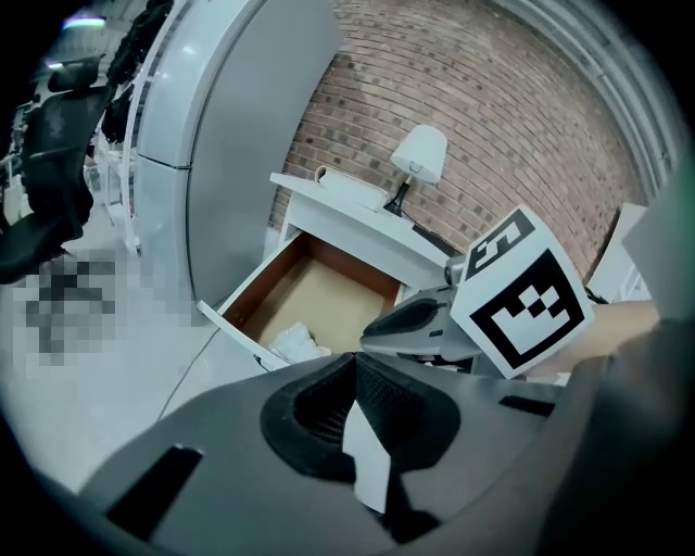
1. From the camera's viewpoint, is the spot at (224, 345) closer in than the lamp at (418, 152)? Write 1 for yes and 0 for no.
0
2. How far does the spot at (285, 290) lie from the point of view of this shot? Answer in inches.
15.5 in
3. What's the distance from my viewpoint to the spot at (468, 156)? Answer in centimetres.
57.4 cm
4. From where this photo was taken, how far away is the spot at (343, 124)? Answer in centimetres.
63.1 cm
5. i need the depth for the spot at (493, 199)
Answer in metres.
0.621 m
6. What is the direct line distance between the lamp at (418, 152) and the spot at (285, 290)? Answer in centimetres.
62.4 cm
